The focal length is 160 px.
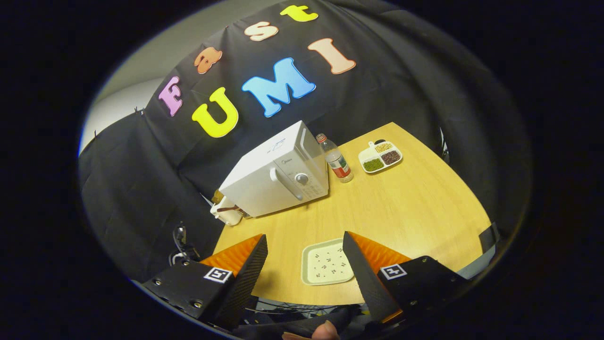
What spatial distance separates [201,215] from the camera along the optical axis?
3.504 feet

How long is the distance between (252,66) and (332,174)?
80.4 cm

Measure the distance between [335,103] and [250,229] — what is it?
2.778 feet

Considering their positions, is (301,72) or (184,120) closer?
(301,72)

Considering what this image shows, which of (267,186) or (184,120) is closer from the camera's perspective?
(267,186)

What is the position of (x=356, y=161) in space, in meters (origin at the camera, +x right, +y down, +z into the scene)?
(0.222, -0.057, 0.602)

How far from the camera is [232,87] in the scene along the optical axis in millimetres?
681

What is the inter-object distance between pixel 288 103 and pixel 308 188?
21.36 inches

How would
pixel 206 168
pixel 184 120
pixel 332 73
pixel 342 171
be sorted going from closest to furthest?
1. pixel 342 171
2. pixel 332 73
3. pixel 184 120
4. pixel 206 168

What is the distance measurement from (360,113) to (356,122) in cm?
6.3

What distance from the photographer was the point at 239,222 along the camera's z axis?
2.563 ft

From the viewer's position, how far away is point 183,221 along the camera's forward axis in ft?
3.362

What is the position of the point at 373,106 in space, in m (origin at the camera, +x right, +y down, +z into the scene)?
(0.375, -0.405, 0.672)

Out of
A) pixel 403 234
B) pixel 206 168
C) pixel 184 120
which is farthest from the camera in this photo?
pixel 206 168

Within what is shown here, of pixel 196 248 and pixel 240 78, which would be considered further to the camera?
pixel 196 248

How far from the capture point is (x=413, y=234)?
25.6 cm

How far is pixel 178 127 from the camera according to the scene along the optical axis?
2.526 ft

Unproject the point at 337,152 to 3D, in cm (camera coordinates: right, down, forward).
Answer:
(11.4, -7.9, 48.2)

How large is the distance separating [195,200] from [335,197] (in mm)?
1152

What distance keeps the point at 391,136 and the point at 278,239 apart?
0.673m

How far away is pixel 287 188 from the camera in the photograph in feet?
1.692

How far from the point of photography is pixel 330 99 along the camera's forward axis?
70.3 cm

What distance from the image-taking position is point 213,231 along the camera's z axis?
1.128 metres
